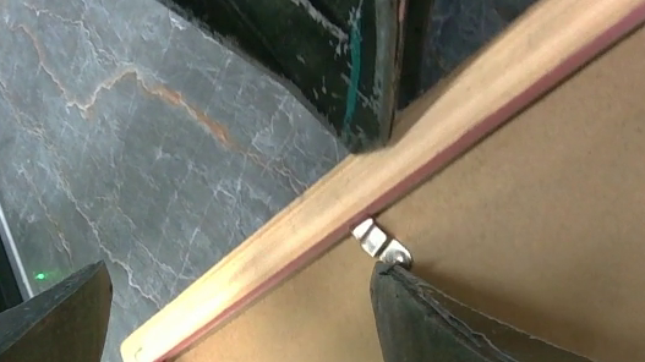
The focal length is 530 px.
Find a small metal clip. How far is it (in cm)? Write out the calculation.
Position in the image: (383, 248)
Opposite edges: (357, 226), (407, 267)
Size in the image = sqrt((407 - 357)^2 + (267 - 226)^2) = 65 px
Real size ≈ 1.8 cm
Distance from the camera = focal length * real size / size in the image = 530 * 1.8 / 65 = 14.7 cm
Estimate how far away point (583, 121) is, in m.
0.121
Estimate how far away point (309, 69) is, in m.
0.129
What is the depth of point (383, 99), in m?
0.127
